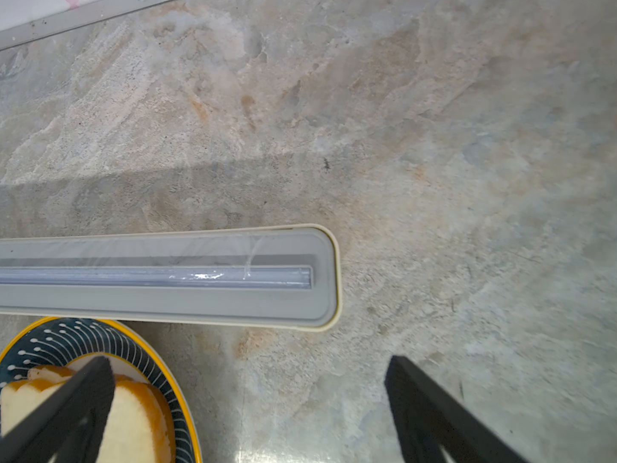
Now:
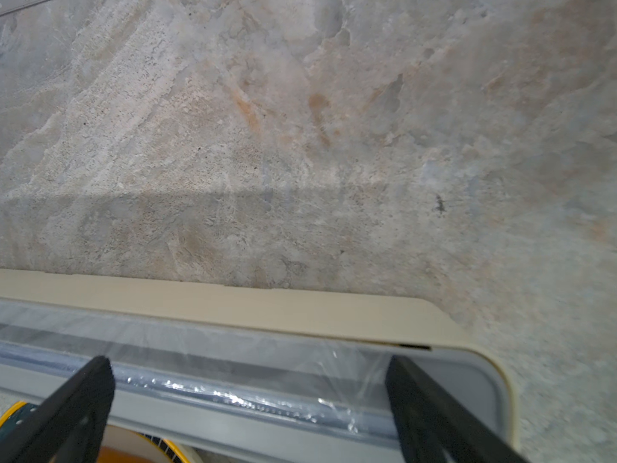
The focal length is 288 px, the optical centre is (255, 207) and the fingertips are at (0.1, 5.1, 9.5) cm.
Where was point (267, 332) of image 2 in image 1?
[198, 233]
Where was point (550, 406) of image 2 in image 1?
[399, 293]
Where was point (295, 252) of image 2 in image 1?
[233, 206]
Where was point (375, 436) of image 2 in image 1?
[259, 281]
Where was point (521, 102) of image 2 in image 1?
[371, 95]
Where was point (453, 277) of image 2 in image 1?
[336, 212]
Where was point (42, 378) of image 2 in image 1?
[44, 290]
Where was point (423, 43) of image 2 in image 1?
[312, 60]
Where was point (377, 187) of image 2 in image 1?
[287, 155]
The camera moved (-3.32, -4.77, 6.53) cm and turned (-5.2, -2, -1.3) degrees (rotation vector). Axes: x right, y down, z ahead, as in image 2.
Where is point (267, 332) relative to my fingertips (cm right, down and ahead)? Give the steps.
Same point in image 1: (198, 233)
Lens distortion: small
With the camera's turn undone = (198, 233) rotated by (5.2, 2, 1.3) degrees = (208, 206)
Shift in y = 206 - 332 = -126 px
Pixels from centre = 206 - 207 = -1 px
Depth = (focal length · move down - pixels from centre · move ahead) / shift = (288 · (-4.77) - (-1) · 6.53) / (-126) = (-1373.76 - (-6.53)) / (-126) = -1367.23 / (-126) = 10.9 cm
Right of the camera ≈ 0.5 cm
Down from the camera ≈ 4.4 cm
From the fingertips = (right, down, depth) - fingertips = (0.5, 4.4, 10.9) - (0.1, 5.1, 9.5) = (0.4, -0.7, 1.4) cm
Would the fingertips close on that exact spot? maybe
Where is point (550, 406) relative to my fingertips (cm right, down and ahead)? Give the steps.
Same point in image 1: (399, 293)
Lens distortion: small
With the camera's turn undone = (399, 293) rotated by (5.2, 2, 1.3) degrees = (407, 270)
Shift in x = 407 - 550 = -143 px
Pixels from centre = 407 - 255 = 152 px
Depth = (focal length · move right - pixels from centre · move ahead) / shift = (288 · (-3.32) - 152 · 6.53) / (-143) = (-956.16 - 992.56) / (-143) = -1948.72 / (-143) = 13.6 cm
Right of the camera ≈ 14.0 cm
Down from the camera ≈ 8.8 cm
From the fingertips = (right, down, depth) - fingertips = (14.0, 8.8, 13.6) - (0.1, 5.1, 9.5) = (13.9, 3.7, 4.1) cm
Would the fingertips close on that exact spot? no
